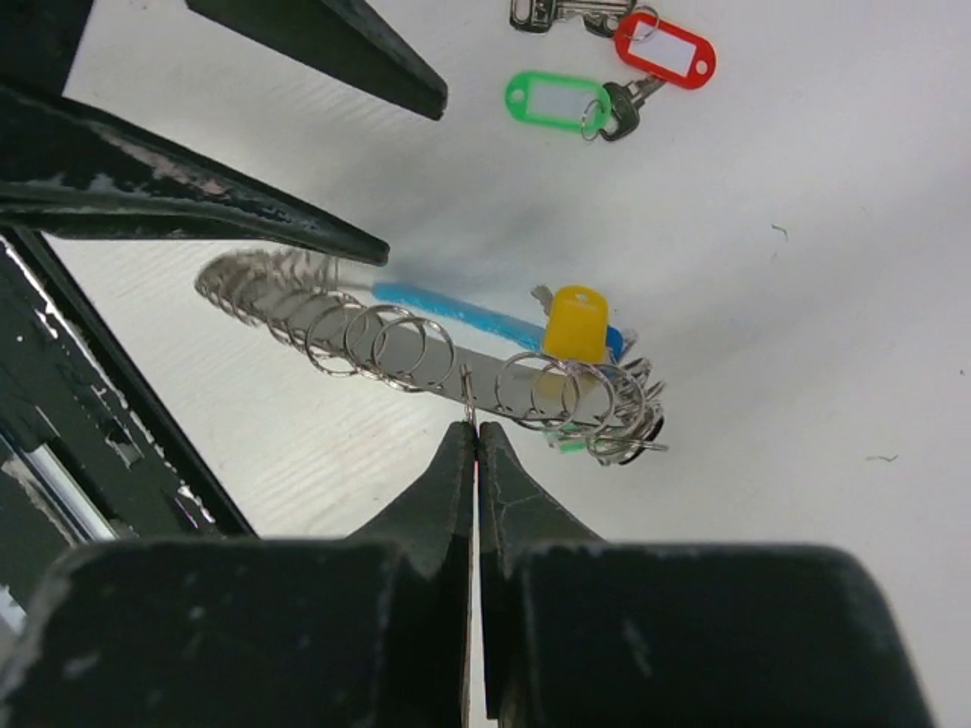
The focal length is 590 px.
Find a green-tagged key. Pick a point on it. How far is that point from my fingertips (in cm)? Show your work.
Where the fingertips would meet: at (478, 433), depth ≈ 14.9 cm
Green-tagged key: at (548, 99), depth ≈ 26.9 cm
Ahead = object depth - fingertip depth = 26.9 - 14.9 = 12.0 cm
Right of the fingertips ≈ 3.1 cm
Down from the fingertips ≈ -13.9 cm
Straight-line distance = sqrt(ahead^2 + right^2 + down^2) = sqrt(12.0^2 + 3.1^2 + (-13.9)^2) = 18.6 cm
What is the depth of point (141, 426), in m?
0.294
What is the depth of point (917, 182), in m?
0.283
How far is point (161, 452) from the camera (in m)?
0.297
